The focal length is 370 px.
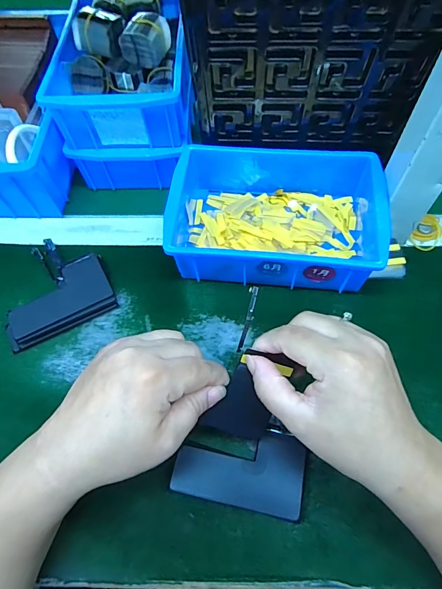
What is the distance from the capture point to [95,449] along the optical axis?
200 millimetres

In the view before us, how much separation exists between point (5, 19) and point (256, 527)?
65.8 cm

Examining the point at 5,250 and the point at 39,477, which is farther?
the point at 5,250

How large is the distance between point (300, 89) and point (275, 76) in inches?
1.02

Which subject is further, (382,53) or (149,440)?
(382,53)

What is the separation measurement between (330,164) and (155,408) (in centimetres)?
31.1

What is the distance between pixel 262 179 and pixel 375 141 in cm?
12.2

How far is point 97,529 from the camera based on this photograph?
28.2cm

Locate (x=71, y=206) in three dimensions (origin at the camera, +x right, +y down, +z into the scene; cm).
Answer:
(-18.5, -10.9, 45.7)

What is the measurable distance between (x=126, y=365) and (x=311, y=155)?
0.30 m

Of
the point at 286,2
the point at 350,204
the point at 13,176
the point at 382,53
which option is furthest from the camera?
the point at 350,204

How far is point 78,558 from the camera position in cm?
27.3

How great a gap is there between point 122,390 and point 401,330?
27.1 cm

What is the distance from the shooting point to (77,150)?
397 mm

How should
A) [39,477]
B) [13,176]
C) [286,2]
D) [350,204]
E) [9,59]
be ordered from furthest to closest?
[9,59] → [350,204] → [13,176] → [286,2] → [39,477]

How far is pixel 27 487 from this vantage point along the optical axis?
0.20 metres

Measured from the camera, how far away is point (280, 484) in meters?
0.27

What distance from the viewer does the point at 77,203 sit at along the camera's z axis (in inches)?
18.16

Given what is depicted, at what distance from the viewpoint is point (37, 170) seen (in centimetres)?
36.9

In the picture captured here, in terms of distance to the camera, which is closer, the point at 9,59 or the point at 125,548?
the point at 125,548

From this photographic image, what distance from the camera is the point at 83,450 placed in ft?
0.66

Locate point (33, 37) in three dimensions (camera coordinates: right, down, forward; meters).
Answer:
(-0.245, -0.337, 0.485)

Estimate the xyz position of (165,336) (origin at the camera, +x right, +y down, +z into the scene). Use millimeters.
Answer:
(-37, 28, 247)
